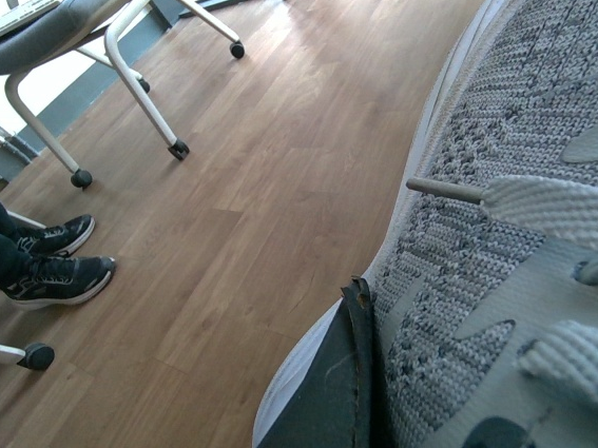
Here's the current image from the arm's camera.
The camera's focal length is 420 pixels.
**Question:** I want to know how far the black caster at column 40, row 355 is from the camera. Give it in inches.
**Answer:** 35.5 in

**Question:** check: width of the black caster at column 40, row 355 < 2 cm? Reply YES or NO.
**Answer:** NO

